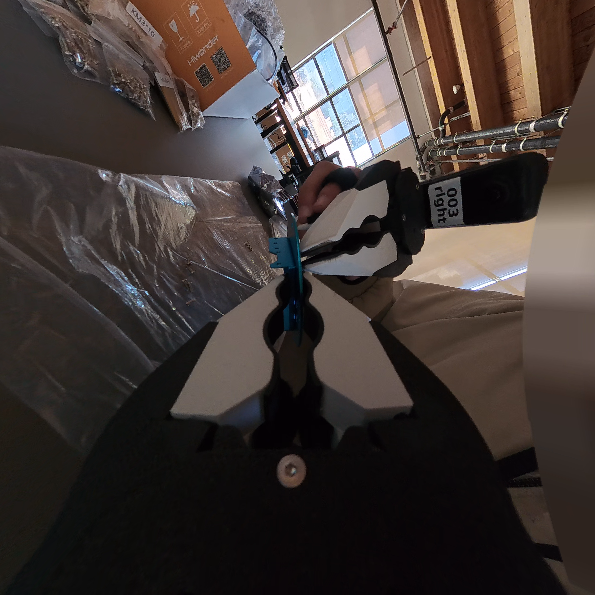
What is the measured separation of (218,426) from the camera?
0.204ft

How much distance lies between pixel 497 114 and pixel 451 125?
2.985 feet

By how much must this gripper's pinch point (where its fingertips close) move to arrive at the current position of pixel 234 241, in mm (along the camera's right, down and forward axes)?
(-65, -44, 107)

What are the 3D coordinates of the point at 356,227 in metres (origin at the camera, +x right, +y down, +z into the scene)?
(0.040, -0.047, 0.169)

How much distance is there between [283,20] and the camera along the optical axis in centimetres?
467.8

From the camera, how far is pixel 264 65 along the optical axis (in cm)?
43.0

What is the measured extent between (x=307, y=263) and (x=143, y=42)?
0.24m

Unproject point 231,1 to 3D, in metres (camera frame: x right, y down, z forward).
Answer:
(-0.109, -0.489, 0.412)

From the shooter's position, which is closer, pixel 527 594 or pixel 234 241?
pixel 527 594

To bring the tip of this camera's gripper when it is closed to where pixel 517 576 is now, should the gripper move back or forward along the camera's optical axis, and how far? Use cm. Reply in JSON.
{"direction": "back", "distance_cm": 11.4}

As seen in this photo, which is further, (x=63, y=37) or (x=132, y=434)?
(x=63, y=37)

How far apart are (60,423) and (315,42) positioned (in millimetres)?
6868

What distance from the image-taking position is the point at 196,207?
0.22m

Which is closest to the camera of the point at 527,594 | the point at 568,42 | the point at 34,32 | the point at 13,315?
the point at 527,594

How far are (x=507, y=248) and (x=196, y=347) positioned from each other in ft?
11.19

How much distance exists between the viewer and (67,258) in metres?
0.11

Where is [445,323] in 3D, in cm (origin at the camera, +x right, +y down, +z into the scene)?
(19.8, 3.5, 33.4)

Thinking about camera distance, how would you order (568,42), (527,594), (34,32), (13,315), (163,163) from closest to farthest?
1. (527,594)
2. (13,315)
3. (34,32)
4. (163,163)
5. (568,42)

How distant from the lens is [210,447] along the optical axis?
5.9cm

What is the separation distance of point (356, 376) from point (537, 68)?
426.2 centimetres

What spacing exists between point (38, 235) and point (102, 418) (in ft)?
0.26

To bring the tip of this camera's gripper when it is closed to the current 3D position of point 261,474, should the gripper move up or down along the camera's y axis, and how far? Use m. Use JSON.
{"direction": "down", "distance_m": 0.049}

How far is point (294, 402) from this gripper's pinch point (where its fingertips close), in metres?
0.14

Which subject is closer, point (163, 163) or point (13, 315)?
point (13, 315)

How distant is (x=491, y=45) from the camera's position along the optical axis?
337.2 centimetres

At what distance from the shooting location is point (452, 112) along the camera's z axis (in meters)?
4.41

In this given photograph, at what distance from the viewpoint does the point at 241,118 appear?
0.51 metres
